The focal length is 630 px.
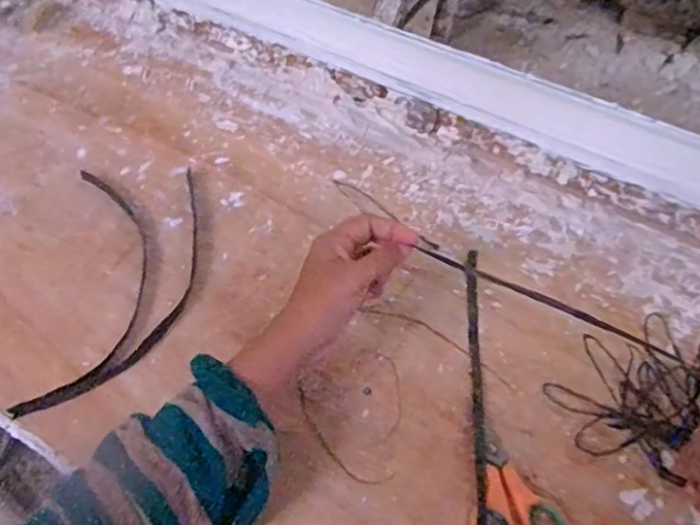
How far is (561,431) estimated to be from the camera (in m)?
0.52

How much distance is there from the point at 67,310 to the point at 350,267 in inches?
10.06

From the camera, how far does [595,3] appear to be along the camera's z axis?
245.6cm

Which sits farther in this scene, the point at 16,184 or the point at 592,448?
the point at 16,184

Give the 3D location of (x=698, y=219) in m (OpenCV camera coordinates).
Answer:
(0.324, -0.041, 0.636)

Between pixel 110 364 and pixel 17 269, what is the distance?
14.2cm

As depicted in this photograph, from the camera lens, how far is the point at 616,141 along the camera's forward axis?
64.9cm

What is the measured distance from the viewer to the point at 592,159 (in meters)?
0.64

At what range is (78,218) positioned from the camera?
0.58 metres

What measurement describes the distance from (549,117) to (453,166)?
0.10 metres

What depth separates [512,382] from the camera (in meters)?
0.54

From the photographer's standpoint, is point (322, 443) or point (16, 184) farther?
point (16, 184)

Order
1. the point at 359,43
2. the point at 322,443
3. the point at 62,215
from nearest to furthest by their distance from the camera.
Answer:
the point at 322,443, the point at 62,215, the point at 359,43

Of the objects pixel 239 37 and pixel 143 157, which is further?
pixel 239 37

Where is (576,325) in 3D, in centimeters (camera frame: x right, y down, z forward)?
(19.2, 5.4, 57.2)

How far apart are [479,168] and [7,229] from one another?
47.9 centimetres

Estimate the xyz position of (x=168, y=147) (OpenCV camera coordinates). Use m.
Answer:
(-0.195, -0.123, 0.651)

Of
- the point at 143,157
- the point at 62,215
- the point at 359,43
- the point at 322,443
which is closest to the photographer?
the point at 322,443

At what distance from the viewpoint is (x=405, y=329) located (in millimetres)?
554

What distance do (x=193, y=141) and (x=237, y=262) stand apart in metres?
0.17

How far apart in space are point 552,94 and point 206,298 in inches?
16.85

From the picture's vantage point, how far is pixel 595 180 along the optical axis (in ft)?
2.16

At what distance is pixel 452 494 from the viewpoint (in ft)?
1.55
